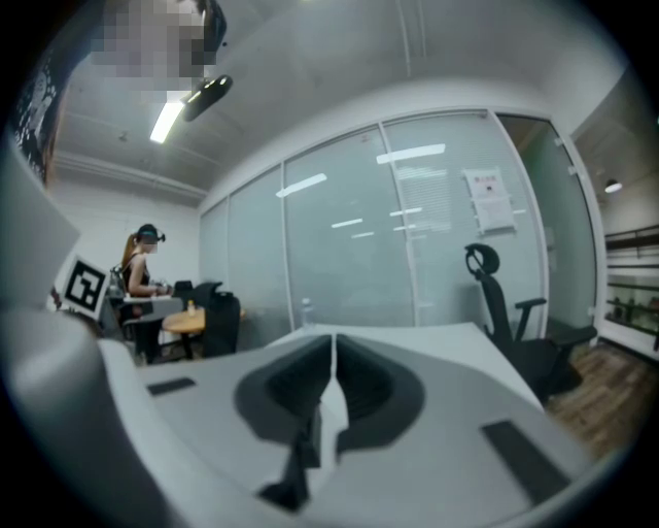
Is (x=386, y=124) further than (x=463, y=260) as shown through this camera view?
Yes

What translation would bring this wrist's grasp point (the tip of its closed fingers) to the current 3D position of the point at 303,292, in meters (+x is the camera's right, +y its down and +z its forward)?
(-0.270, 0.236, 1.273)

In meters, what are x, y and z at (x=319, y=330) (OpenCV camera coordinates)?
(-0.083, 0.421, 0.883)

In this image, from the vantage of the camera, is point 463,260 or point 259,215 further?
point 259,215

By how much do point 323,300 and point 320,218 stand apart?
71.5cm

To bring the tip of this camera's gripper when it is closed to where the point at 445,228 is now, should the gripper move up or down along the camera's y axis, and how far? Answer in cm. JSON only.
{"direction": "up", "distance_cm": 27.6}

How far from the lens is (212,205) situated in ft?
7.06

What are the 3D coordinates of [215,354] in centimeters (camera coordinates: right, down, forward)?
(-71.0, 56.3, 71.4)

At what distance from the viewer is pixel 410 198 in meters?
1.02

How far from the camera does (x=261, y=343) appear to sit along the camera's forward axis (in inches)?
63.59

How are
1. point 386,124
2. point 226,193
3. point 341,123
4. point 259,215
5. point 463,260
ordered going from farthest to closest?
point 226,193, point 259,215, point 341,123, point 386,124, point 463,260

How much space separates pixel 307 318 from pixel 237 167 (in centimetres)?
252.7

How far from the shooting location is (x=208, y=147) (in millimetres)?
2031

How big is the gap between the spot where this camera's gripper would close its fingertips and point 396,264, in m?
1.06

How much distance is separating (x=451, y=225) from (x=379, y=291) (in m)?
0.70

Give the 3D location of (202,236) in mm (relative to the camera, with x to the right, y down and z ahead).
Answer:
(-2419, -443, 2332)

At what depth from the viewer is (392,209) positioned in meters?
1.07

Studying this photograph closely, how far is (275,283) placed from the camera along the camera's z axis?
59.81 inches

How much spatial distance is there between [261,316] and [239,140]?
2840mm

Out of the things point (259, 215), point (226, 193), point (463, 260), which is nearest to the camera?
point (463, 260)

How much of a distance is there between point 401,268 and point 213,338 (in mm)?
1327

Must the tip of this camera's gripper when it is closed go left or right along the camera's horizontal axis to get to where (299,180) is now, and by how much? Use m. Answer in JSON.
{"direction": "left", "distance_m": 0.340}

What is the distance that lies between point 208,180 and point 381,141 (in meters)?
3.24

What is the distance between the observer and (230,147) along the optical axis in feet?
7.02

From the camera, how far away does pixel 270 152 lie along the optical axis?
65.28 inches

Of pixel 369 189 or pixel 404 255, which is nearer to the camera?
pixel 404 255

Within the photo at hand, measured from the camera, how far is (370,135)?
1146 mm
